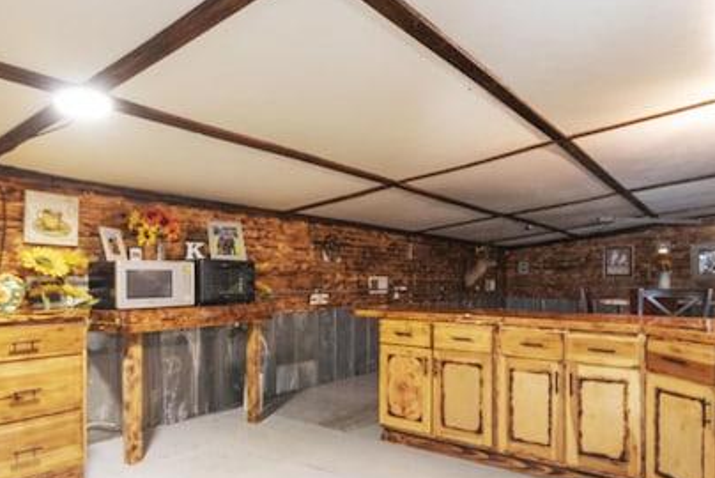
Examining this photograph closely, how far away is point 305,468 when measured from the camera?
2.86m

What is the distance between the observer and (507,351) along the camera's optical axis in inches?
116

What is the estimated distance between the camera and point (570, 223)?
733 centimetres

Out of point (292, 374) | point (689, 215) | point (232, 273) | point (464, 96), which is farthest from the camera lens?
point (689, 215)

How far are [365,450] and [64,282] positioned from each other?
8.21 feet

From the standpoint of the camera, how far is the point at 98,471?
108 inches

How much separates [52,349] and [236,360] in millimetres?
2179

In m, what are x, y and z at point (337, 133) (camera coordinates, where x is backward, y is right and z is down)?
(-2.99, -0.14, -0.66)

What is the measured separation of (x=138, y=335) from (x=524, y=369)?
8.54 feet

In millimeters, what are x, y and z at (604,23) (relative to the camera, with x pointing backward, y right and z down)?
(-1952, 968, -836)

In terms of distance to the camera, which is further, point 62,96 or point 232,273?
point 232,273

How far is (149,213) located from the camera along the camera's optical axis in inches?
146

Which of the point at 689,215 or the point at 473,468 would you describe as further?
the point at 689,215

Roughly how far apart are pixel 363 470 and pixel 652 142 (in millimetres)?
3206

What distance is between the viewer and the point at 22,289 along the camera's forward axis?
2721mm

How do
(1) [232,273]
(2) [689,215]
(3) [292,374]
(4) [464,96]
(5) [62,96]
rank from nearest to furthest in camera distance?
1. (5) [62,96]
2. (4) [464,96]
3. (1) [232,273]
4. (3) [292,374]
5. (2) [689,215]

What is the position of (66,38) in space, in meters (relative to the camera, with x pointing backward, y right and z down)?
(-1.77, -1.13, -0.77)

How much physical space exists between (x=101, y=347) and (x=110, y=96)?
7.15 ft

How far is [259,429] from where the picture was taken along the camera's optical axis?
369 centimetres

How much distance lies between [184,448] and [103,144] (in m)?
2.22

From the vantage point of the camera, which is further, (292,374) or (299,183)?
(292,374)

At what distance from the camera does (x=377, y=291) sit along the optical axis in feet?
21.2

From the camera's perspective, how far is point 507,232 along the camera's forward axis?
7767 mm
